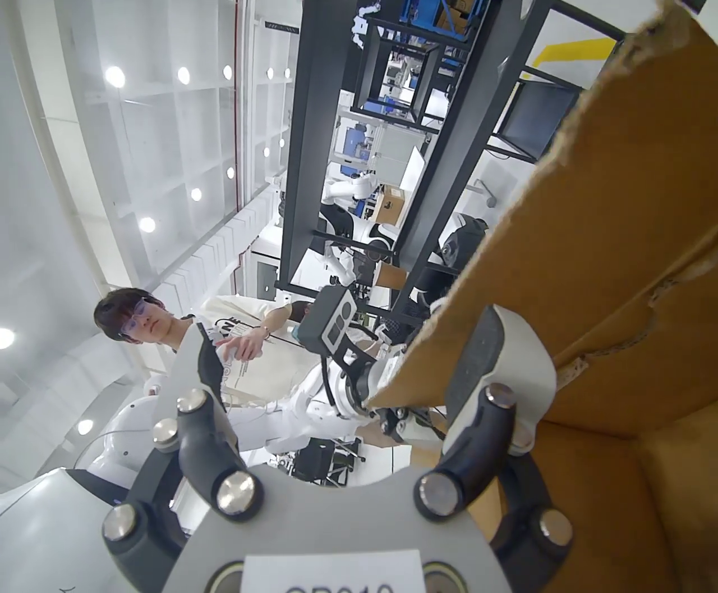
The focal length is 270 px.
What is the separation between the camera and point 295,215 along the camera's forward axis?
61.2 centimetres

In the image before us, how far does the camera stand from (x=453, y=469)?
6.1 centimetres

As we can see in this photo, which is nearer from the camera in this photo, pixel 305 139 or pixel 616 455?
pixel 616 455

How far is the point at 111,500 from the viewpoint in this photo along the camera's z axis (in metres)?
0.33

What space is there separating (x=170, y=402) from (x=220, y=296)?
0.95 metres

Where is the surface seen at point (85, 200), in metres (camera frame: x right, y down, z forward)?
(-3.635, -1.290, 3.440)

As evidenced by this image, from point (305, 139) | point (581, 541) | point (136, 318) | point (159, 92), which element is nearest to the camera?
point (581, 541)

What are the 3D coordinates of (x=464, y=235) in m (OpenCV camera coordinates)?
(0.524, -0.277, 1.267)

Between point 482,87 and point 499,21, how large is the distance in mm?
164

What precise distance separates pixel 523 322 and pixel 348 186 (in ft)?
4.80

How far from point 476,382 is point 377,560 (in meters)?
0.05

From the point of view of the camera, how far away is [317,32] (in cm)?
42.2

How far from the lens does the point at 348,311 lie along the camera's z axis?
0.26 meters

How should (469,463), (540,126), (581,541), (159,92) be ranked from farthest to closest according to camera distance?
(159,92) > (540,126) > (581,541) > (469,463)

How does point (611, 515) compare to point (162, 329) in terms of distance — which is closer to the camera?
point (611, 515)

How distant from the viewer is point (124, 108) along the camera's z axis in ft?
11.07

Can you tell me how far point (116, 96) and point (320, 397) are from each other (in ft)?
16.73

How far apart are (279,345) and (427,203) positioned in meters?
0.63

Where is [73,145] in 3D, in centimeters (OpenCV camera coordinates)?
(-359.5, -193.8, 315.0)

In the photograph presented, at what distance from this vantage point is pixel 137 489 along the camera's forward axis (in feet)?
0.21

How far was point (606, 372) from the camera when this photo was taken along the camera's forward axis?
0.549 ft

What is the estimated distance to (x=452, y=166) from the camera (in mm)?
572

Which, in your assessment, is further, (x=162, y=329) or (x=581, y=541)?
(x=162, y=329)
